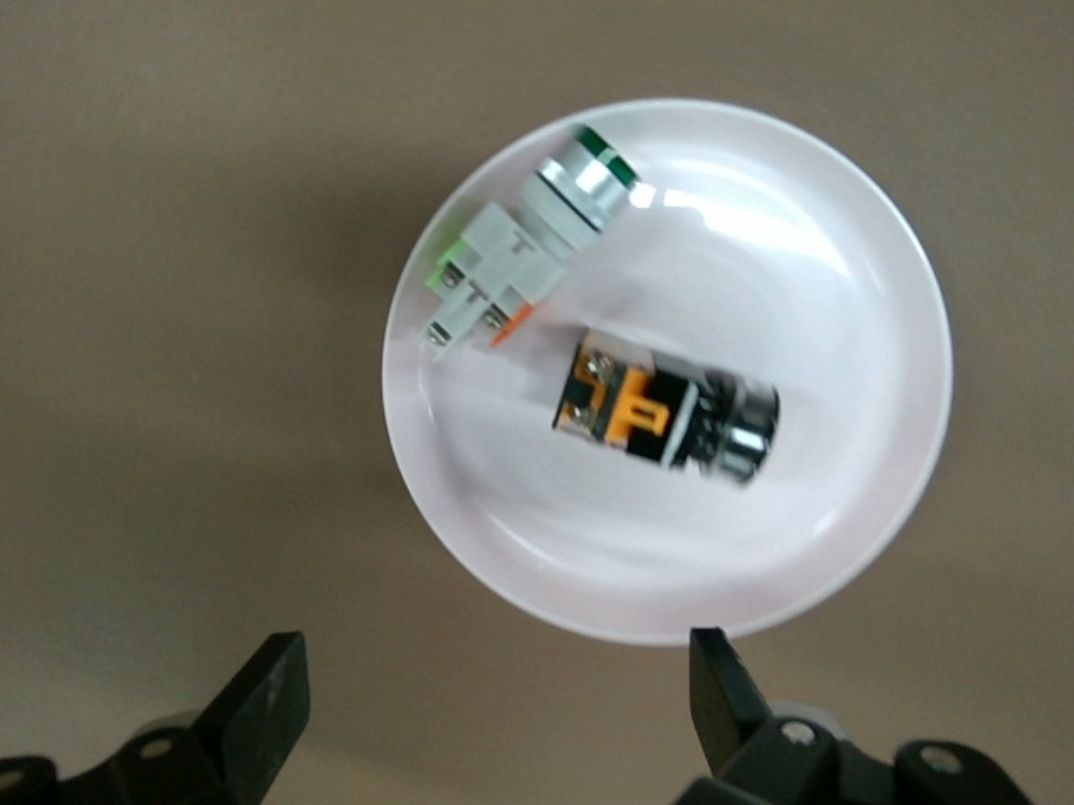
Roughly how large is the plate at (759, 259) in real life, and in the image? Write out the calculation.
Real span ≈ 18.7 cm
Edges: (383, 372), (950, 372)
Apparent span = 950 - 383 = 567 px
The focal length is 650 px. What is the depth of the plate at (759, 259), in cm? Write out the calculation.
Depth = focal length · real span / apparent span = 650 · 18.7 / 567 = 21.4 cm
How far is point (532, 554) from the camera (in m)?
0.252
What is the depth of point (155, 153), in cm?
23.4
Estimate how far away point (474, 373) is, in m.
0.237
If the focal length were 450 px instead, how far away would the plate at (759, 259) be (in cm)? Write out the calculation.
Depth = focal length · real span / apparent span = 450 · 18.7 / 567 = 14.8 cm
